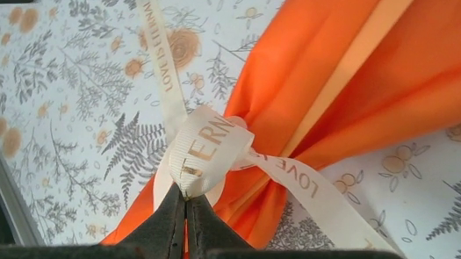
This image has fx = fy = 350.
In the camera's view, would moving the gripper a little to the right bring it sideways nearer to the bouquet at pixel column 348, row 53?
A: no
B: yes
Answer:
B
Which side of the ribbon at pixel column 207, row 145 needs a block so the bouquet at pixel column 348, row 53 can't slide sideways into it, right or left, from the camera's view?
A: left
B: right
Answer:
B
